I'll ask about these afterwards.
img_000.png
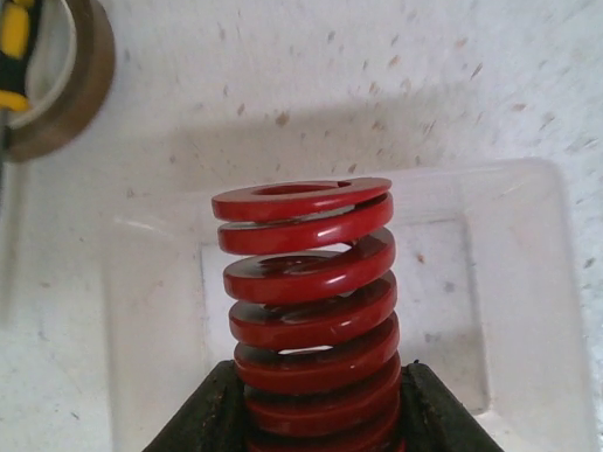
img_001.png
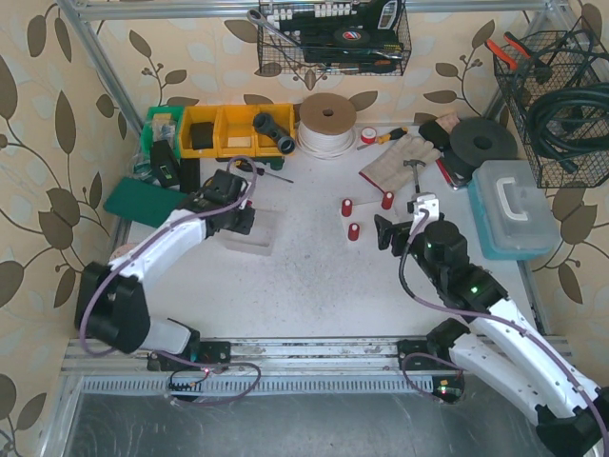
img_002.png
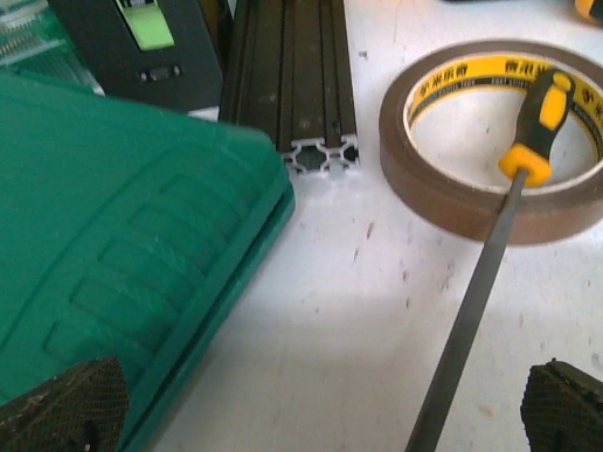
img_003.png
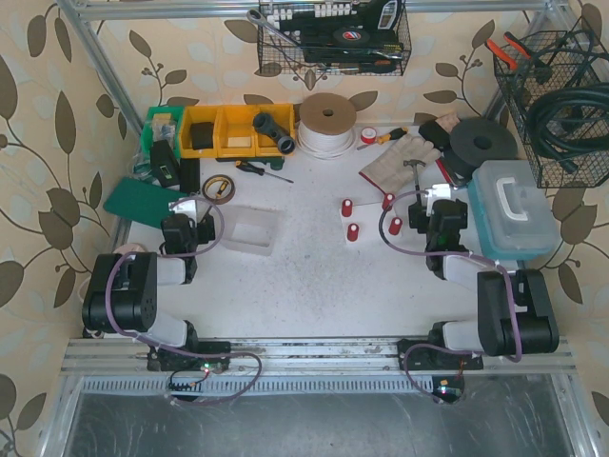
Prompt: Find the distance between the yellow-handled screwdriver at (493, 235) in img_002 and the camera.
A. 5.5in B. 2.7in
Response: A.

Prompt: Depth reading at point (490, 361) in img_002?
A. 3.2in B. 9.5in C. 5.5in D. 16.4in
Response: C.

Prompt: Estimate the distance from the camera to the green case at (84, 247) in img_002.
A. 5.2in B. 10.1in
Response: A.

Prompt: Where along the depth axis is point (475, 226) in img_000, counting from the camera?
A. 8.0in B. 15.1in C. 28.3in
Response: A.

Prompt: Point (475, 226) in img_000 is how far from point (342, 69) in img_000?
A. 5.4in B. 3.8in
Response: B.

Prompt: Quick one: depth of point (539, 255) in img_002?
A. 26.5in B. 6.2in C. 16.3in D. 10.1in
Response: B.

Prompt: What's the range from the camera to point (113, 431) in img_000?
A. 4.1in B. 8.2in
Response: B.

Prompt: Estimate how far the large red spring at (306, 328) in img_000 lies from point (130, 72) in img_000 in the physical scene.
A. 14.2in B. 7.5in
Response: B.

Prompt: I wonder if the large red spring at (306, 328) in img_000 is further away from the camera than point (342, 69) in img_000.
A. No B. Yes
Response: A.

